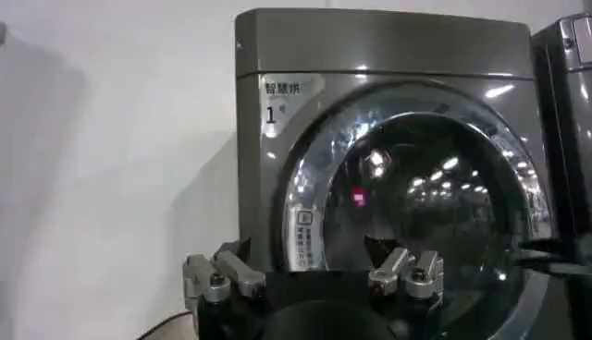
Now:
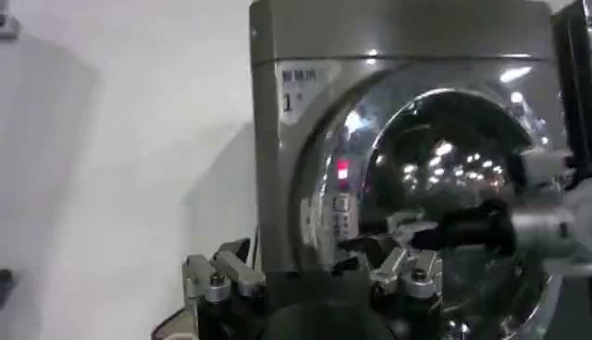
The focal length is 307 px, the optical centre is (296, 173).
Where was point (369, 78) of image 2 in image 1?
[354, 92]
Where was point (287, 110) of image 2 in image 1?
[269, 122]
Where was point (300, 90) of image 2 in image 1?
[283, 102]
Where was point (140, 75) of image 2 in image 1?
[129, 82]
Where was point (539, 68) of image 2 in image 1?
[519, 87]
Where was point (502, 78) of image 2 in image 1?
[484, 96]
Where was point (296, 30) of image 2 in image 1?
[281, 43]
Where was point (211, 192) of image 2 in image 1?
[197, 202]
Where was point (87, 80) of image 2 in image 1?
[74, 86]
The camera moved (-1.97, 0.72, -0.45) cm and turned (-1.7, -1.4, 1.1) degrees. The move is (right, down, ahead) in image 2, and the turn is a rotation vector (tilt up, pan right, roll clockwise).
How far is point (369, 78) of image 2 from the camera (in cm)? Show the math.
Match in image 1: (354, 92)
Lens distortion: small
Corrected for the turn = (354, 92) rotated by (1.7, 1.4, -1.1) degrees = (361, 81)
Disparity in x = 361 − 369 = -8 px, too small to triangulate
Estimated depth ≈ 59.4 cm
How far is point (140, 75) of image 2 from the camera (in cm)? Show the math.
Match in image 1: (129, 82)
Lens distortion: small
Corrected for the turn = (129, 82) rotated by (1.7, 1.4, -1.1) degrees = (135, 76)
Disparity in x = 135 − 140 = -5 px, too small to triangulate
Estimated depth ≈ 132.9 cm
